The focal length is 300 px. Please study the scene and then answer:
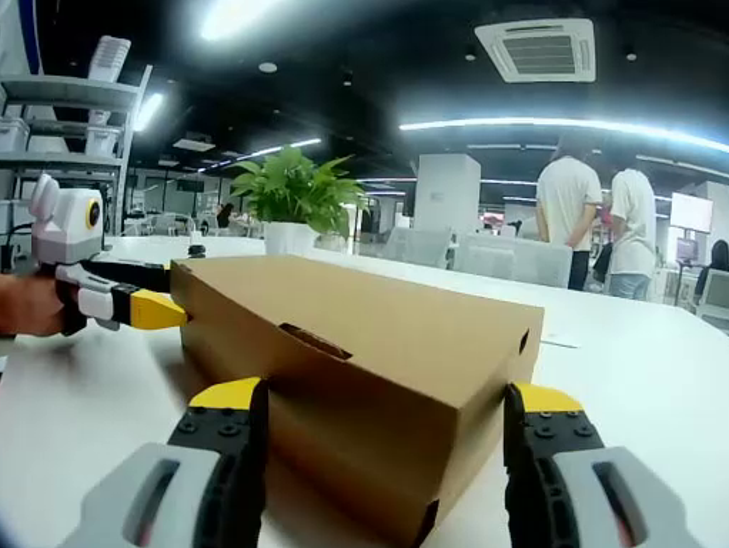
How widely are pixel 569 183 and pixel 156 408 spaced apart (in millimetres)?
1827

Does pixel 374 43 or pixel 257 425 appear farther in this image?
pixel 374 43

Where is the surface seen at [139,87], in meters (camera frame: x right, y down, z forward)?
(-1.471, -1.155, 1.231)

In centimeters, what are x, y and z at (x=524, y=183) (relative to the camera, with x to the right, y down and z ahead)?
(263.0, -145.4, 427.7)

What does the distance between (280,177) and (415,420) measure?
0.705 metres

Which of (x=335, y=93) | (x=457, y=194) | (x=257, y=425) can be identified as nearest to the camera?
(x=257, y=425)

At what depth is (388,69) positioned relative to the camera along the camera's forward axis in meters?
2.515

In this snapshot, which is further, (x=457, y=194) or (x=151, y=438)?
(x=457, y=194)

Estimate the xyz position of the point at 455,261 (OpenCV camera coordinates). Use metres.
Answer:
(0.337, -0.042, 1.074)

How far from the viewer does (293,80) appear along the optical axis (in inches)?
111.49

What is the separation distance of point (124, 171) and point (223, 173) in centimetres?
399.6

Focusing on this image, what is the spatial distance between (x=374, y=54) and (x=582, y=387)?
9.859 ft

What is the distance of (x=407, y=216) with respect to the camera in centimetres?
476.7

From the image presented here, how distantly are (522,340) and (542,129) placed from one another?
437.6 centimetres

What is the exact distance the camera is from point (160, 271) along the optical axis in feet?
0.821

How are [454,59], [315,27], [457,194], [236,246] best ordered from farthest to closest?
[457,194] → [454,59] → [315,27] → [236,246]

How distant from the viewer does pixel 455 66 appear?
2282mm

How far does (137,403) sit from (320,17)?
271.1 cm

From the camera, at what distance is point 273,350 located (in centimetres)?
11.5

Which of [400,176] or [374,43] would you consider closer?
[374,43]

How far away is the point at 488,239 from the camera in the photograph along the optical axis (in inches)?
40.12

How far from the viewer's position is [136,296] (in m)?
0.170

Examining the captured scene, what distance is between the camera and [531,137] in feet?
11.796
